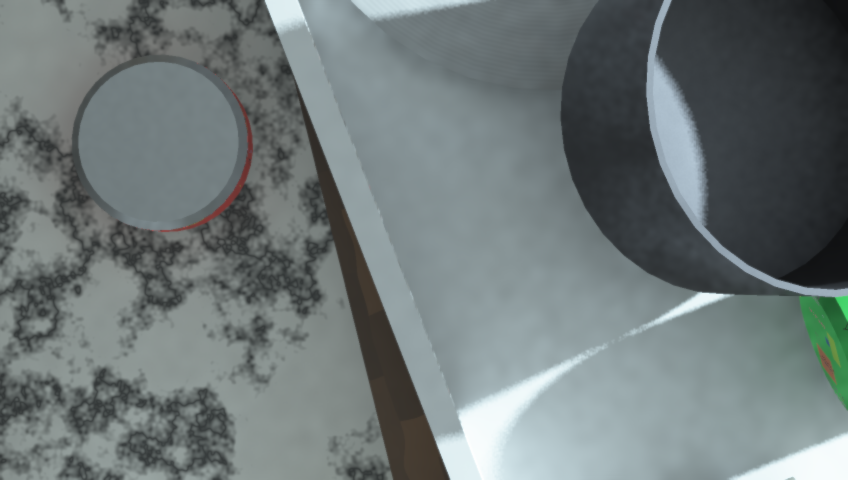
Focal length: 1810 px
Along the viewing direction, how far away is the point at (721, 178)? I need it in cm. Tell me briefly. The camera is 84.6 cm from the point at (721, 178).
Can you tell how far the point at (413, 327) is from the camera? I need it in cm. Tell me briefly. I'd say 82.4 cm.
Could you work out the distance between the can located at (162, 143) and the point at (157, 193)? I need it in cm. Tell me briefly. Close to 2.4 cm.
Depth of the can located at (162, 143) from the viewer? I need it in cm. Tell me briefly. 86.7 cm, roughly.
